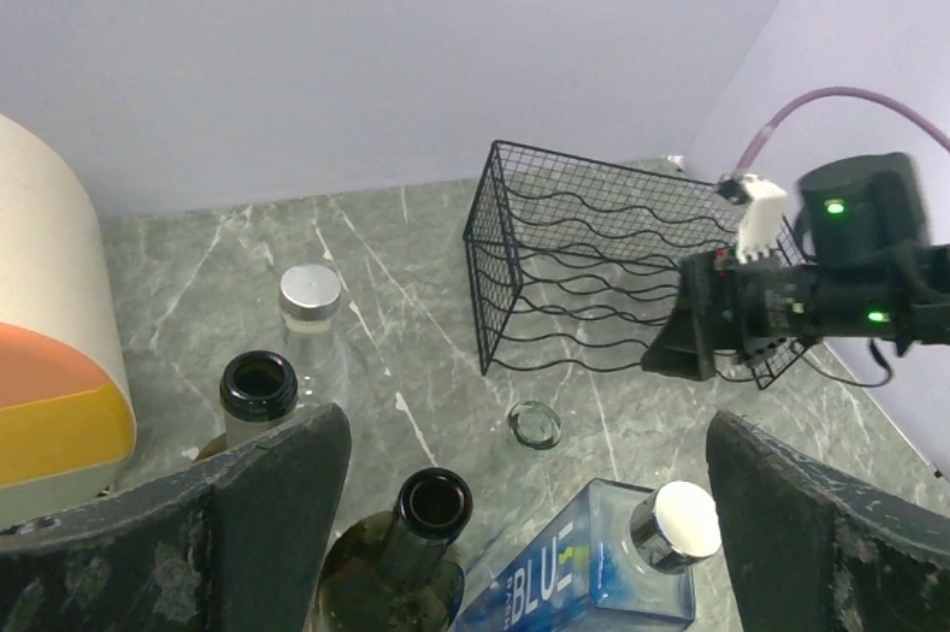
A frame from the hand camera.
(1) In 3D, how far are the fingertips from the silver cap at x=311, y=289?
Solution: 0.239 m
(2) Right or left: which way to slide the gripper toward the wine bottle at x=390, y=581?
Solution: left
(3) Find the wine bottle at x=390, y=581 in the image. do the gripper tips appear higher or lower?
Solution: higher
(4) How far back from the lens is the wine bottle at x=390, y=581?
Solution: 0.281 m
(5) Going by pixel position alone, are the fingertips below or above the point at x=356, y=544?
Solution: above
